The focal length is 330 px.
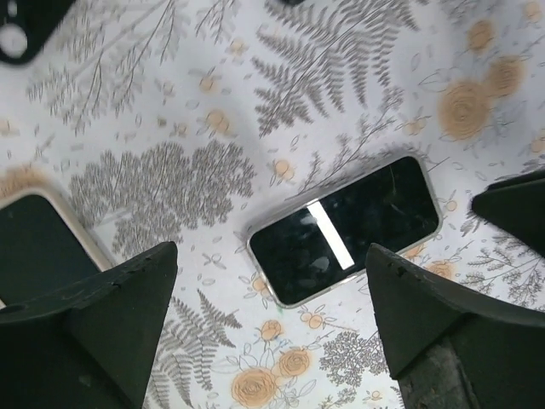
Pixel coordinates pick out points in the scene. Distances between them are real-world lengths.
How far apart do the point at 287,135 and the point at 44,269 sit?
197 millimetres

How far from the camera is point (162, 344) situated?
0.268 metres

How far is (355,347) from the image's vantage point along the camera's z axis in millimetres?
296

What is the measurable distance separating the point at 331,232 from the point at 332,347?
0.109m

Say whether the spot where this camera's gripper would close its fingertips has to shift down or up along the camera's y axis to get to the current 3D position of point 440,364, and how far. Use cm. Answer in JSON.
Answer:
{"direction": "down", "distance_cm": 2.0}

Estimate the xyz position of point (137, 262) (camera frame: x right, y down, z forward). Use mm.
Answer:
(-47, 19, 115)

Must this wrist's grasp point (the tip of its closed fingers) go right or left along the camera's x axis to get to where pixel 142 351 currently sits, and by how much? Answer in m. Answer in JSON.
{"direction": "left", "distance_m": 0.042}

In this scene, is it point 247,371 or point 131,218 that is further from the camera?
point 247,371

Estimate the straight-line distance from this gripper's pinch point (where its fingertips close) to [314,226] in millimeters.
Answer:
113

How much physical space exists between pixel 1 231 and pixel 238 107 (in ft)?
0.597

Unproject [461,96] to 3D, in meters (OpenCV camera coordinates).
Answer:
(0.149, -0.088, 0.260)

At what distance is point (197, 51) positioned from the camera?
8.89 inches

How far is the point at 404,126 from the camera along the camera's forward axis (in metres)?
0.259

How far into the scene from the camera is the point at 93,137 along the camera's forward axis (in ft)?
0.746

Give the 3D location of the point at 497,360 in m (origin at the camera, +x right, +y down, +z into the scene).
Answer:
(0.042, 0.029, 0.062)

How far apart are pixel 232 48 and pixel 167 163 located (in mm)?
92

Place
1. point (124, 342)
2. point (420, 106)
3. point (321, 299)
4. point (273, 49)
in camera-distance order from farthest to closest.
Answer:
point (321, 299) → point (420, 106) → point (273, 49) → point (124, 342)

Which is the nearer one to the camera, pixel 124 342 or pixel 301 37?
pixel 124 342

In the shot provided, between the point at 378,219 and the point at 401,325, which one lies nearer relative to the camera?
the point at 401,325

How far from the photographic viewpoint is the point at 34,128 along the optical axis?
0.725 ft

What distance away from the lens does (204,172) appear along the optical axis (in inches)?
9.60

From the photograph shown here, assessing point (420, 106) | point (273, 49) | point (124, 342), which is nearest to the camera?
point (124, 342)

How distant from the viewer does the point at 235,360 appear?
0.281 m

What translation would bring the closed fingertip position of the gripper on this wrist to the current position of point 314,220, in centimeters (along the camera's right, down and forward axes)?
(3.3, -1.0, 10.7)

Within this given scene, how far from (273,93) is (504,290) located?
10.89 inches

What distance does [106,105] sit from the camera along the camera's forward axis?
0.224 m

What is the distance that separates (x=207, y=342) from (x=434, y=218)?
8.33 inches
